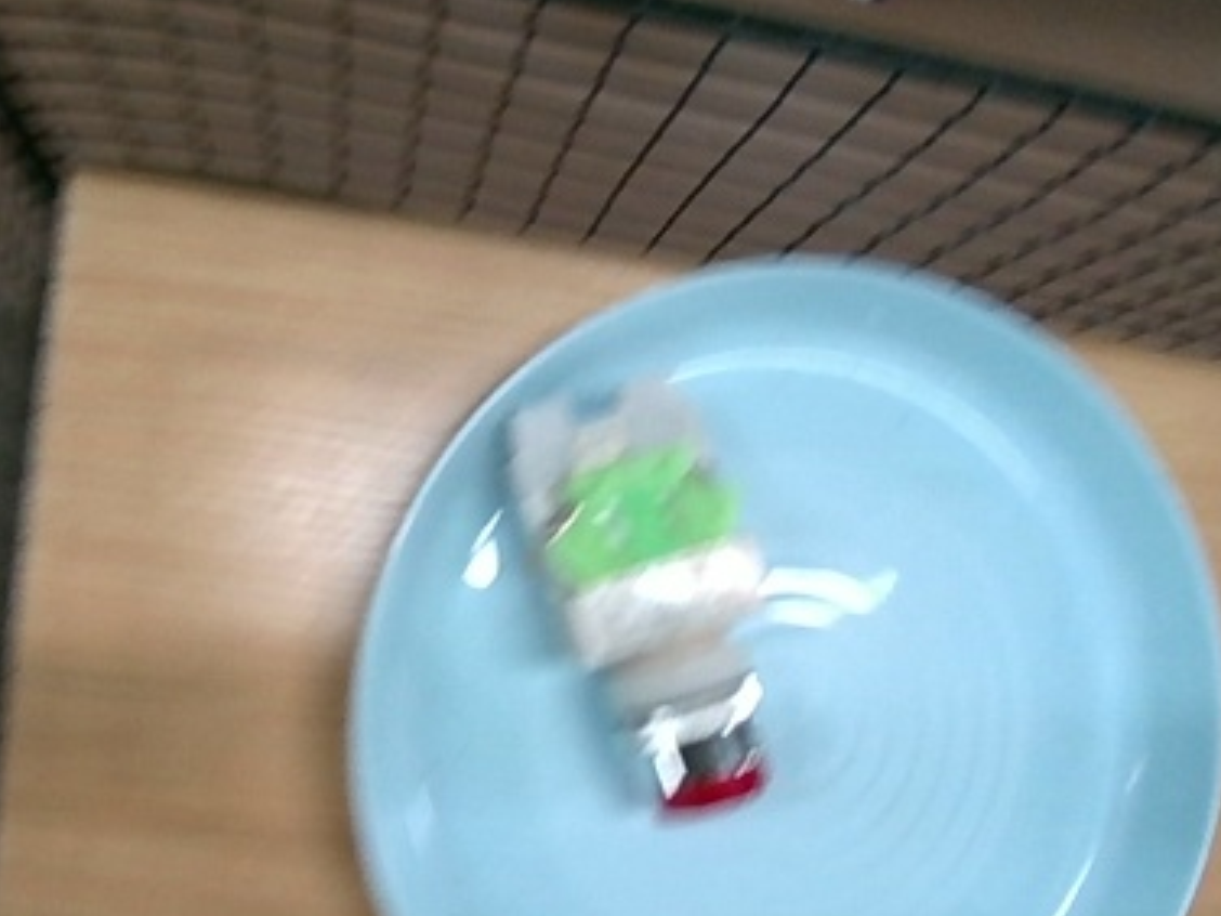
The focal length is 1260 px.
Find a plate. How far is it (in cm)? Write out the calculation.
Pixel: (946, 898)
Endpoints: (361, 856), (1214, 592)
Size in the image = sqrt((1214 - 361)^2 + (856 - 592)^2) = 893 px
Actual size ≈ 19.5 cm
Depth = focal length * actual size / size in the image = 1260 * 19.5 / 893 = 27.5 cm
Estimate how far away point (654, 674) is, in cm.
26.6
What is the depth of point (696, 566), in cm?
26.1
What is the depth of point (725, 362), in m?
0.272
